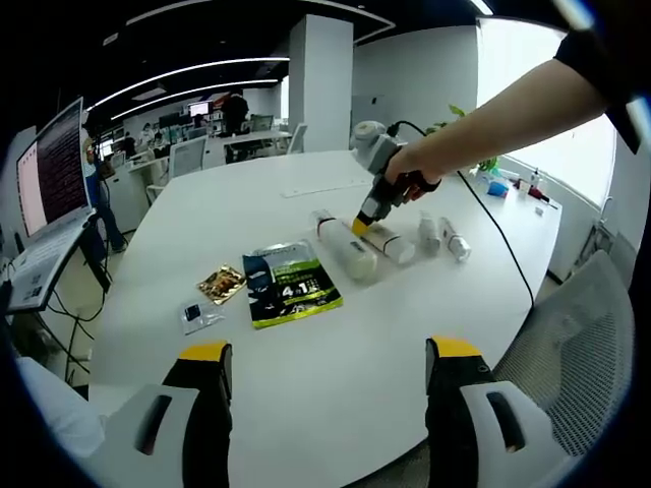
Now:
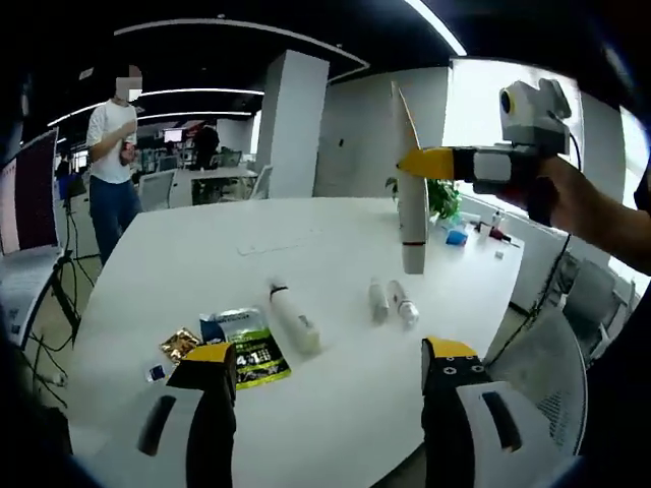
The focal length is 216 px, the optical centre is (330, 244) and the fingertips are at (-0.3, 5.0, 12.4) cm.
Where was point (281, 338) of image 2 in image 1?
[331, 267]
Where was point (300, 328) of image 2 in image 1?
[351, 256]
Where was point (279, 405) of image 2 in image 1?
[329, 337]
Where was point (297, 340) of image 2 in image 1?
[348, 268]
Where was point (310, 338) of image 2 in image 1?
[363, 265]
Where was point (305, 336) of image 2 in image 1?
[357, 263]
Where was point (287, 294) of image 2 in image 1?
[336, 224]
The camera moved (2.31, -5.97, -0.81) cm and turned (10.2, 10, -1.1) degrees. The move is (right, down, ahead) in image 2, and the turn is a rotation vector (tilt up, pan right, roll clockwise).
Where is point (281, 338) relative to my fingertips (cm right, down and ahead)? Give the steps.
Same point in image 1: (331, 267)
Lens distortion: too large to triangulate
Estimated depth ≈ 32.3 cm
Right of the camera ≈ -8.0 cm
Down from the camera ≈ 15.4 cm
Offset = (right, down, depth) - fingertips = (-8.0, 15.4, 32.3) - (-0.3, 5.0, 12.4) = (-7.7, 10.4, 19.9) cm
Between the fingers? no
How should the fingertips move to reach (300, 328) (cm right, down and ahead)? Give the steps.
Same point in image 1: (351, 256)
Lens distortion: too large to triangulate
Estimated depth ≈ 30.3 cm
Right of the camera ≈ -4.4 cm
Down from the camera ≈ 12.7 cm
Offset = (right, down, depth) - fingertips = (-4.4, 12.7, 30.3) - (-0.3, 5.0, 12.4) = (-4.1, 7.7, 17.9) cm
Between the fingers? no
